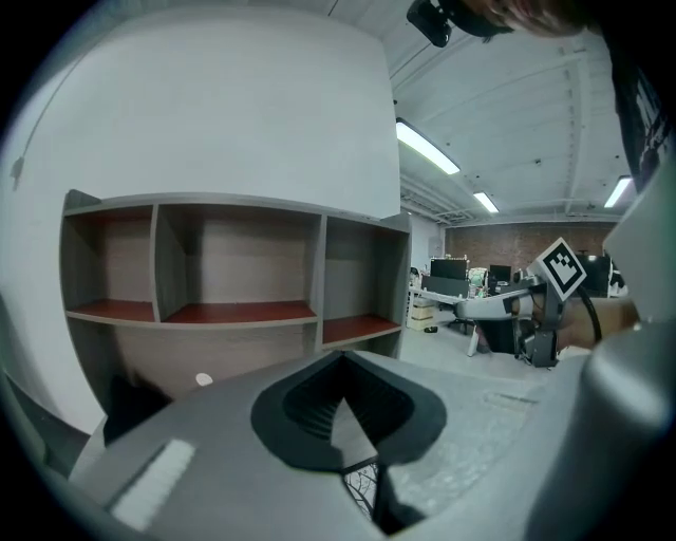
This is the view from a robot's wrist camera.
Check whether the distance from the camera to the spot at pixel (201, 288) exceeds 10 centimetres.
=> yes
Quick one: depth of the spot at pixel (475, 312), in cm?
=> about 16.2 centimetres
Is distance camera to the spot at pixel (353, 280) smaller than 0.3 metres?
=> no
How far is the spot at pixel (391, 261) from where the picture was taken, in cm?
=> about 47.3 centimetres
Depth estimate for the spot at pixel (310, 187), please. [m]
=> about 0.400 metres
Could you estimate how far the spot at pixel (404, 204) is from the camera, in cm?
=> about 346.2 centimetres
